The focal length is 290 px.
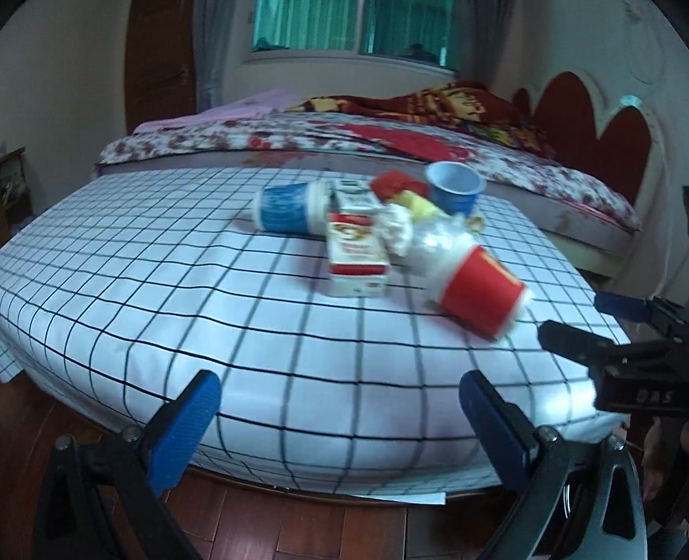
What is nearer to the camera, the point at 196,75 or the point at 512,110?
the point at 512,110

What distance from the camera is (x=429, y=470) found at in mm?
165

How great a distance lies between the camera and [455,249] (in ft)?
0.708

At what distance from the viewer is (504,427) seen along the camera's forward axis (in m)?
0.070

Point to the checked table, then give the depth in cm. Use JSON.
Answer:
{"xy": [206, 300], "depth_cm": 23.3}

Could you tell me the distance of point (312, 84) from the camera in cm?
168.0

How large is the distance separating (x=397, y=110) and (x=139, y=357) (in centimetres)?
163.0

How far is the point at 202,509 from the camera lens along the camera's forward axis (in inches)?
14.27

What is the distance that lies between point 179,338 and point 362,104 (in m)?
1.594

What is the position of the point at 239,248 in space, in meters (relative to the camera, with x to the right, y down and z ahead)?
(-0.120, -0.037, 0.310)

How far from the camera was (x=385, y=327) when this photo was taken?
0.744ft

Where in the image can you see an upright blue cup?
(455, 190)

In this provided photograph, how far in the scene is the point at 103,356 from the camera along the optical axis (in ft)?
0.553

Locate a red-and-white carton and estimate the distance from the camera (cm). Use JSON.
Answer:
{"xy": [357, 258], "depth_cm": 24.5}

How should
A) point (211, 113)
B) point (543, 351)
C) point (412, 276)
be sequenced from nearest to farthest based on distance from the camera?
point (543, 351), point (412, 276), point (211, 113)

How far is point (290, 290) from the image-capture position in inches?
10.08

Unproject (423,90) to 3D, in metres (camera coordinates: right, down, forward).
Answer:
(0.527, -1.254, 1.530)

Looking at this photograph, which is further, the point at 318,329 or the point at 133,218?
the point at 133,218

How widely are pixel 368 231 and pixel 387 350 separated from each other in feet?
0.439

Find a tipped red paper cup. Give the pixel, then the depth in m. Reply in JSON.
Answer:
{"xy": [478, 295], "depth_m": 0.205}

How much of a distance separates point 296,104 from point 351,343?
146.0 centimetres

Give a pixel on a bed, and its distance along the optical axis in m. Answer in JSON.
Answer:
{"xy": [392, 137], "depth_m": 0.637}

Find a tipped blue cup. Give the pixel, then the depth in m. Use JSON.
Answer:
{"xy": [290, 207], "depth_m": 0.308}
